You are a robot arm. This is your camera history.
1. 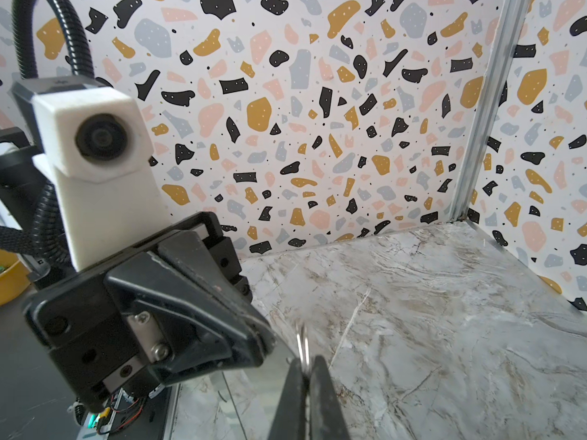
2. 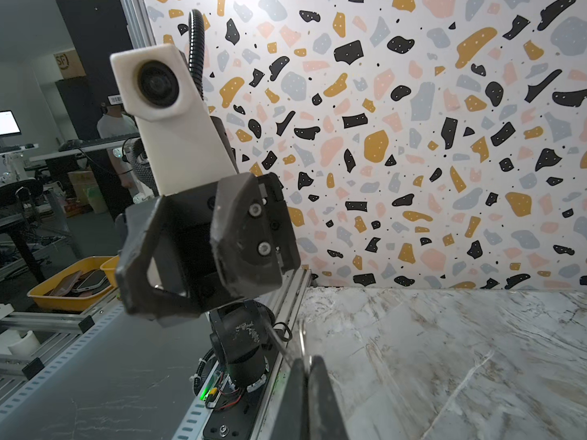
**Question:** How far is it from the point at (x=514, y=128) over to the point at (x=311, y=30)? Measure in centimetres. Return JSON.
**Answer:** {"answer_cm": 44.8}

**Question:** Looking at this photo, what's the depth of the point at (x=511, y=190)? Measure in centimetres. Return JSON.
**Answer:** {"answer_cm": 55.1}

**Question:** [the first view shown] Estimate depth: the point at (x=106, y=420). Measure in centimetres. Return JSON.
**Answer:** {"answer_cm": 41.0}

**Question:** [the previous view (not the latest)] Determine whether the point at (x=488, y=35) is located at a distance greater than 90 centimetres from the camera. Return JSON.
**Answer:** {"answer": false}

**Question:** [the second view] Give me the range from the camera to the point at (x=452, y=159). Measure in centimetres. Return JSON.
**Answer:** {"answer_cm": 56.3}

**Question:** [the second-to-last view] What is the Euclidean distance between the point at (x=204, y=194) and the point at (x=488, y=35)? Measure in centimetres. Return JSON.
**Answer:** {"answer_cm": 71.9}

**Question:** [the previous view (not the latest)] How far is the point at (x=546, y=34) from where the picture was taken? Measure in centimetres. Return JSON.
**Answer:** {"answer_cm": 49.1}

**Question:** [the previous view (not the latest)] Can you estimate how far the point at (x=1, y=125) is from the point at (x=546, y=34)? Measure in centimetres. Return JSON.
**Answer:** {"answer_cm": 103.6}

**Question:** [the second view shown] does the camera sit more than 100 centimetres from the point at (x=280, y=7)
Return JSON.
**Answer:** {"answer": false}

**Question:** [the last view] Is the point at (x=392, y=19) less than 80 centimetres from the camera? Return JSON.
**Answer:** {"answer": true}

